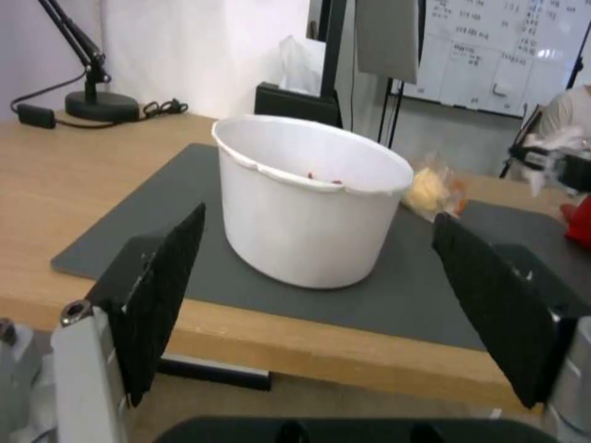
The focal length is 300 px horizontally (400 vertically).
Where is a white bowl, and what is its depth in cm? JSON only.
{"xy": [313, 232], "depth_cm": 26.3}
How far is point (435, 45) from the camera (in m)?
2.738
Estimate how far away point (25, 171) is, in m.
0.392
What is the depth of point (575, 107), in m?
1.817
